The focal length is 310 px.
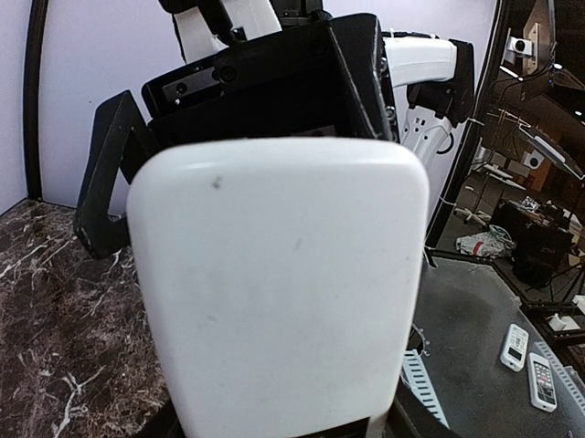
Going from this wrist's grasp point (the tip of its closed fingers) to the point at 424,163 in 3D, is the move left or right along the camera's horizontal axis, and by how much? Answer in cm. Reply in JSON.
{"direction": "right", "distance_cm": 19.6}

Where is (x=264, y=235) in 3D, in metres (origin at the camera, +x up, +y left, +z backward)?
(-0.002, 0.003, -0.047)

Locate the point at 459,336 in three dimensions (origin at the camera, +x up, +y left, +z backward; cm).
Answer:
(-20.9, -31.4, -48.0)

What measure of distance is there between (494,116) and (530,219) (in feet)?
8.640

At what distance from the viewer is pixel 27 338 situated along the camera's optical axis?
0.948 feet

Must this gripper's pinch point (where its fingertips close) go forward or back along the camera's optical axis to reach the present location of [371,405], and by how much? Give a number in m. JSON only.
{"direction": "back", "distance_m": 0.029}

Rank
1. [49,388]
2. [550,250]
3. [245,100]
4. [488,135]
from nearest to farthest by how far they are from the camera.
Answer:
1. [245,100]
2. [49,388]
3. [488,135]
4. [550,250]

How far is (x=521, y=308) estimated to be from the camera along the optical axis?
1.934 ft

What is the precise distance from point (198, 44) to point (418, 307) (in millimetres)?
559

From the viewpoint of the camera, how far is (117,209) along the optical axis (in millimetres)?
646

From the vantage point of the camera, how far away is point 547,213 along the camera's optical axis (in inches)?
97.88

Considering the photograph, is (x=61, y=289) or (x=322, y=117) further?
(x=61, y=289)

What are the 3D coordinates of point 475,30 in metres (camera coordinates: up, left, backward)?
(0.418, -0.420, -0.514)

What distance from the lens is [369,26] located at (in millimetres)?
98

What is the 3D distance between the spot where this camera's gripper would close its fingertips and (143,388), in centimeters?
29.4

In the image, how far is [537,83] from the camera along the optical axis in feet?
1.696

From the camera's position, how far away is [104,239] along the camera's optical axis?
0.091m

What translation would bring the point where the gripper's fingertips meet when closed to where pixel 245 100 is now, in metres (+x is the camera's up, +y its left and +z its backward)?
(0.108, 0.020, -0.042)

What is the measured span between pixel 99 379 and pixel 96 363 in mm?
24

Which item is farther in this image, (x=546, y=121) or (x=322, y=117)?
(x=546, y=121)

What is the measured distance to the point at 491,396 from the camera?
35.8 cm

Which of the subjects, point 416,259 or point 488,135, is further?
point 488,135

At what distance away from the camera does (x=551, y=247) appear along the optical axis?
2.426 meters

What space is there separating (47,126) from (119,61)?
0.252 metres

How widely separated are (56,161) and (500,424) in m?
1.021

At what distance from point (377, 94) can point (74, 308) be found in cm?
45.8

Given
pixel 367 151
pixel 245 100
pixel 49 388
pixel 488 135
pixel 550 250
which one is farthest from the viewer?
pixel 550 250
